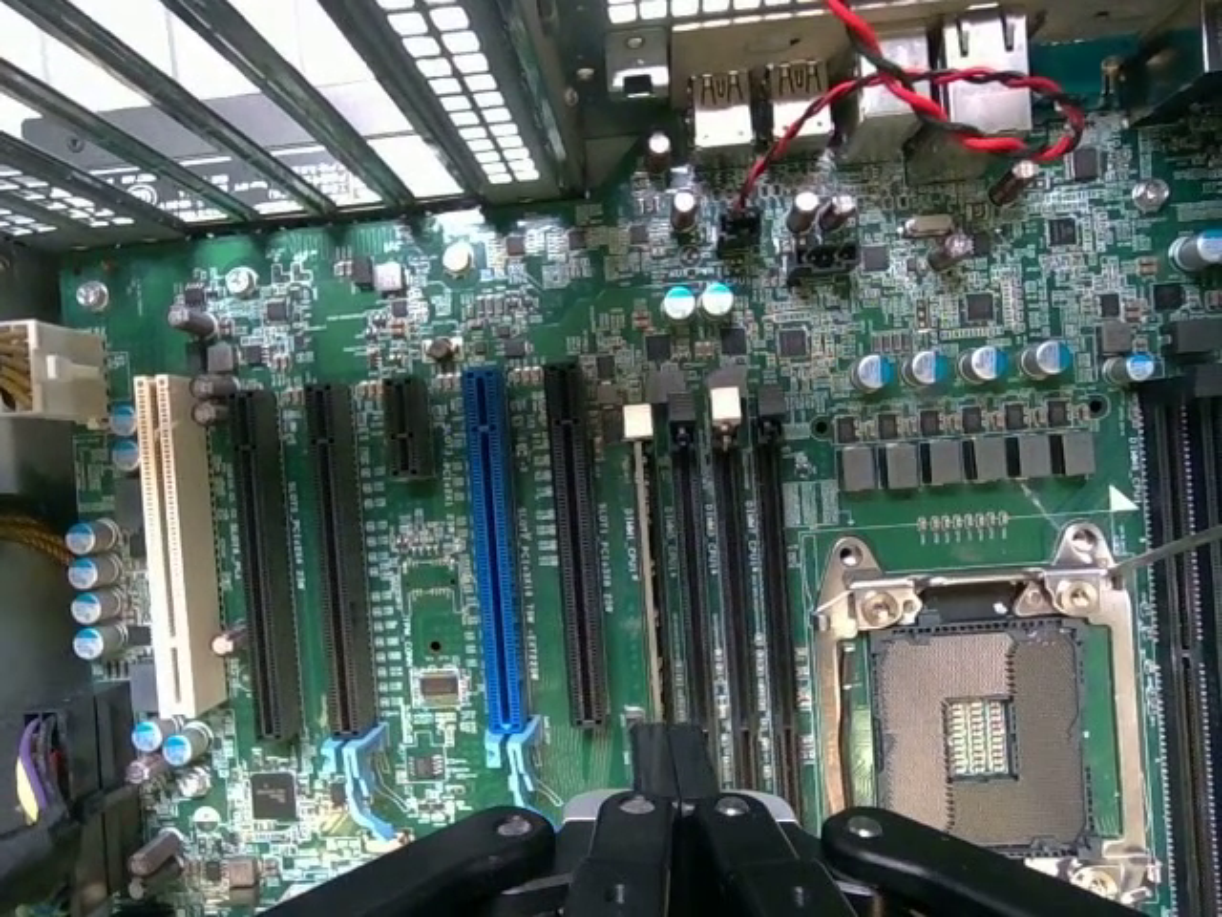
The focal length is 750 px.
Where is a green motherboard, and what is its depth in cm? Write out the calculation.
Pixel: (711, 511)
Edge pixels: (212, 512), (1142, 512)
Size in the image = 1142 − 212 = 930 px
Real size ≈ 23.7 cm
Depth = focal length × real size / size in the image = 750 × 23.7 / 930 = 19.1 cm
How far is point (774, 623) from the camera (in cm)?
18.6
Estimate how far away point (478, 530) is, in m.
0.187
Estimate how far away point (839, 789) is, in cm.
18.7
